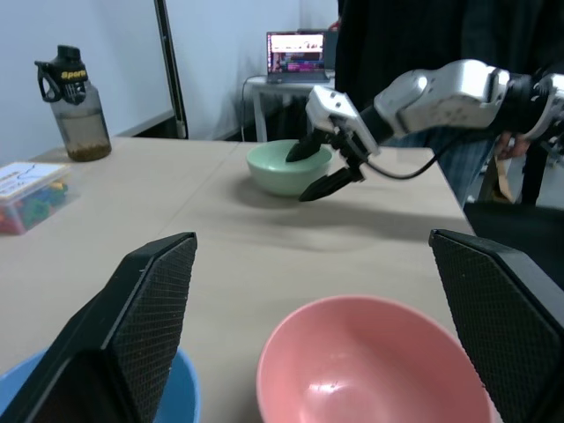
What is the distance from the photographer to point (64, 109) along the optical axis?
0.624 meters

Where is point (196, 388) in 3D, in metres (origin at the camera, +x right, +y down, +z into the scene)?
(-0.049, 0.099, 0.196)

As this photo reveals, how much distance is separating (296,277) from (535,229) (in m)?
0.869

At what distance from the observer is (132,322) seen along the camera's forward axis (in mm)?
62

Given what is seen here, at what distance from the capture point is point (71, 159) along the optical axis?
69.3 cm

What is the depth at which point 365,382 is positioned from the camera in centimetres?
25.5

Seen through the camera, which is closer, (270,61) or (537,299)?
(537,299)

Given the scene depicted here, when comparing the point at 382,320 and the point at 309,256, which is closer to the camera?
the point at 382,320

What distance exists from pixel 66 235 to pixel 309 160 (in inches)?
13.56

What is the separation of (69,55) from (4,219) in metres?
0.323

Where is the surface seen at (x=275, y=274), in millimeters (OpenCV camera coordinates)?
(-8, 63, 365)

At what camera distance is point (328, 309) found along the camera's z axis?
10.04 inches

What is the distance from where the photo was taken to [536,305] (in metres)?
0.062

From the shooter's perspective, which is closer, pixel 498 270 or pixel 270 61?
pixel 498 270

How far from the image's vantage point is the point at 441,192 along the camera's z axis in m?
0.513

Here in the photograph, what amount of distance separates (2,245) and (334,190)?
16.85 inches

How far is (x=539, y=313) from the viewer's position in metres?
0.061
